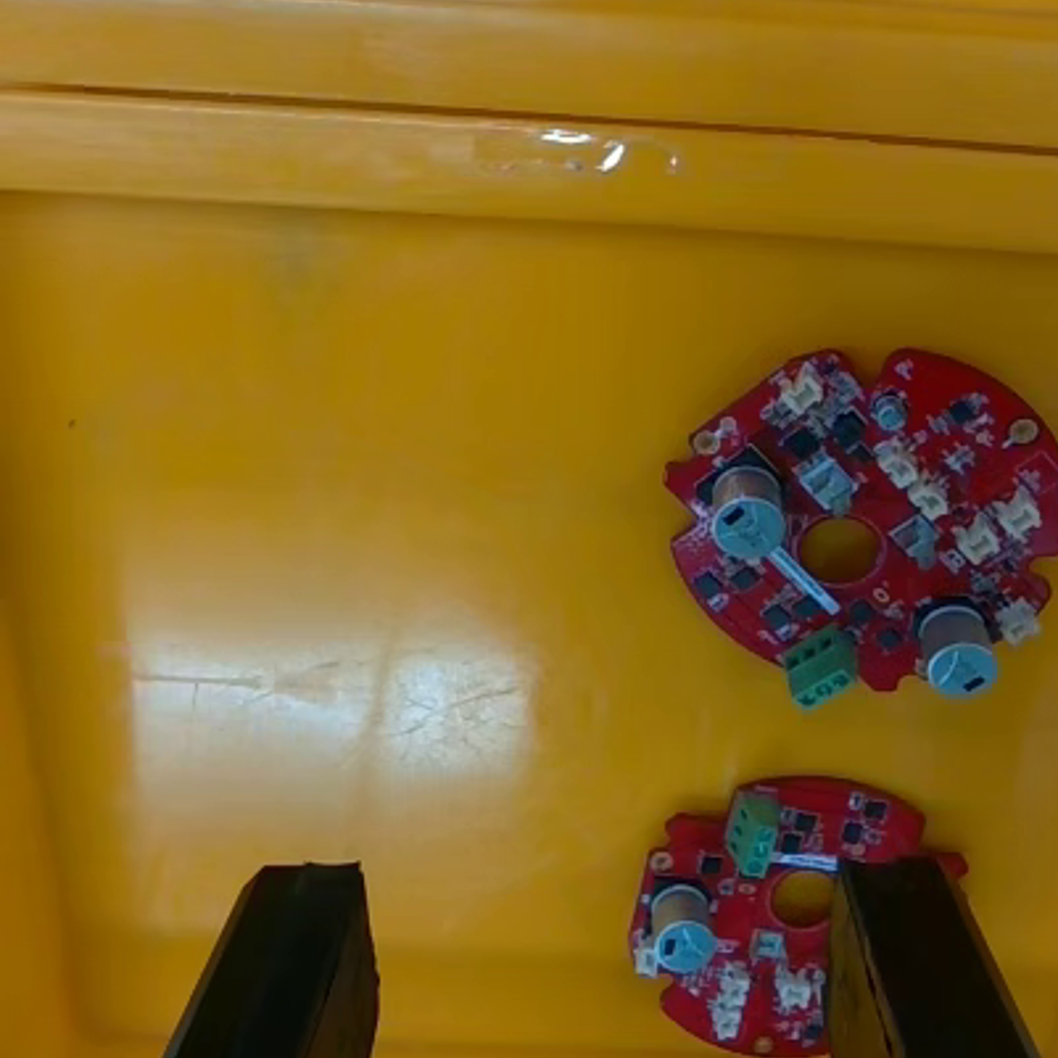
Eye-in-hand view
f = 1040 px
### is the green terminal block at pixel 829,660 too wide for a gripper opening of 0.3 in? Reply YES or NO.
YES.

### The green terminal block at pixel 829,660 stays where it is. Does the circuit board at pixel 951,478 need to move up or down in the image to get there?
down

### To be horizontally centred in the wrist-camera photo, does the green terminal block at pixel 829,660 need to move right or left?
left

